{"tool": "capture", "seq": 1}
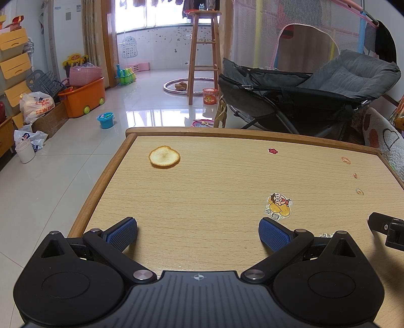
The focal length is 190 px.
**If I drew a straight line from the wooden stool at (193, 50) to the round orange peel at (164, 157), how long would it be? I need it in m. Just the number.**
1.664

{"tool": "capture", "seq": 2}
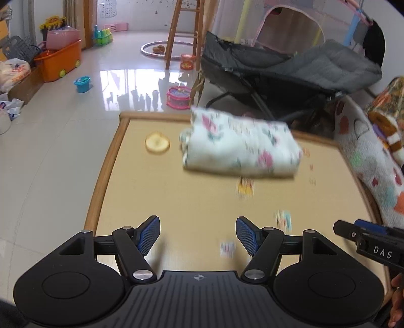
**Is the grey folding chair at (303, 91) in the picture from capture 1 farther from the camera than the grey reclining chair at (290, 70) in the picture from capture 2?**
no

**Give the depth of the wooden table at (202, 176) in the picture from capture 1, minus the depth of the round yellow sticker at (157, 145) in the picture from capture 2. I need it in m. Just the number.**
-0.057

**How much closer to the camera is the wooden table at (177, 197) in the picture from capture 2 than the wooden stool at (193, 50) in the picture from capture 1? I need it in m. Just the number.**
1.238

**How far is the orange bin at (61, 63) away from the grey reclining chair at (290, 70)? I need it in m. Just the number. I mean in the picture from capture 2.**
1.948

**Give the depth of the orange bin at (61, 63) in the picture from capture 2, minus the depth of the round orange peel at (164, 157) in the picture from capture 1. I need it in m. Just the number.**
0.973

